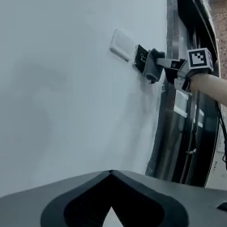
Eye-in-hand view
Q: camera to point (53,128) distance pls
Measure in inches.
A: 10.1 in
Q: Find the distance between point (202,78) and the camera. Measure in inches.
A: 12.6 in
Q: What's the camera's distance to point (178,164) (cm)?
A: 115.9 cm
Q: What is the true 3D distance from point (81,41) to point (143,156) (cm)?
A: 43.7 cm
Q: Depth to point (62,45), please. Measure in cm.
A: 24.9 cm
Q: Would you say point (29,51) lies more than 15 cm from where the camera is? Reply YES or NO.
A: YES
